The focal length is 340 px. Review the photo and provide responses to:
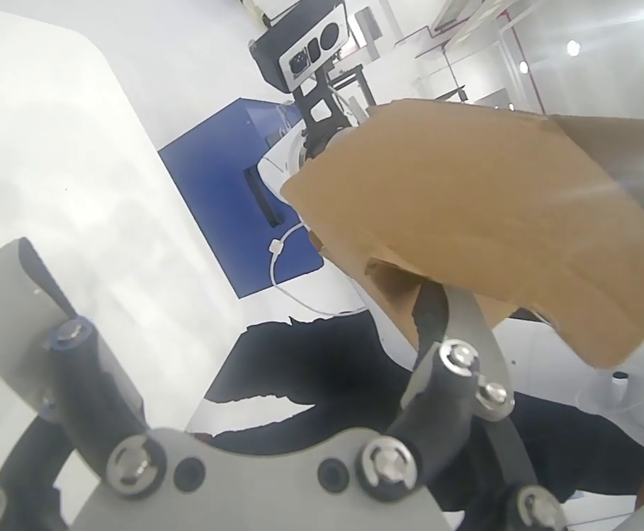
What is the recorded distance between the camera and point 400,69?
6529mm

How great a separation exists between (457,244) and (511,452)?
5.8 cm

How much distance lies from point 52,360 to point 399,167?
13.1 cm

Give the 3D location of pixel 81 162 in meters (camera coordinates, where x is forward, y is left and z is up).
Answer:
(0.397, 0.321, 0.137)

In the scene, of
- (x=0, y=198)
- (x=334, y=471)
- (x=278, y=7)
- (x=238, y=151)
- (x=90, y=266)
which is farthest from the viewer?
(x=278, y=7)

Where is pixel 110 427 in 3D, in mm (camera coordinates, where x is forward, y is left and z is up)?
(61, 41, -32)

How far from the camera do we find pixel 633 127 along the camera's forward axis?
107 mm

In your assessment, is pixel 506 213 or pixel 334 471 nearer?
pixel 334 471

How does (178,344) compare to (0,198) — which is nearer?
(0,198)

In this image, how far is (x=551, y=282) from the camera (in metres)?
0.103

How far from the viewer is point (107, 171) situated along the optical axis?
0.437 metres

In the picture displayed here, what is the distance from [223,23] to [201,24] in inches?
30.33

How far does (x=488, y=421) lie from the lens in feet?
0.282

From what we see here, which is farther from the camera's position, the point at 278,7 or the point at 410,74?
the point at 410,74

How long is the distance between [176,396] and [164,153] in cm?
51.2

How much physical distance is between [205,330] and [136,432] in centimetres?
49.7

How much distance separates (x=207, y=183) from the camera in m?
0.693

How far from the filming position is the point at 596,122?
0.113 meters

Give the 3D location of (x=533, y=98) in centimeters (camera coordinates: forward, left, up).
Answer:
(622.9, -371.4, 293.2)

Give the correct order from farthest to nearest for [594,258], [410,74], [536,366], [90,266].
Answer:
1. [410,74]
2. [536,366]
3. [90,266]
4. [594,258]

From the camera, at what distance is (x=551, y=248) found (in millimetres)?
104

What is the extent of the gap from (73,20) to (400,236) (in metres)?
2.181

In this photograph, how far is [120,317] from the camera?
1.261 feet
